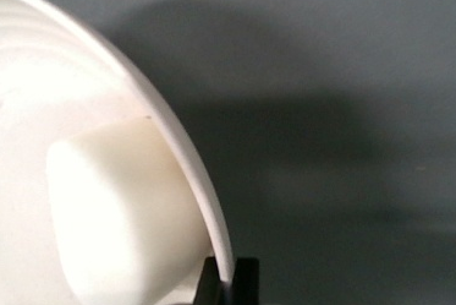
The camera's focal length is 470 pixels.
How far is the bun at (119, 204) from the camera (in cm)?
16.3
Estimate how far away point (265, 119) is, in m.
0.204
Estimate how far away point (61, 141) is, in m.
0.159
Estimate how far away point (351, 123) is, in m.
0.188
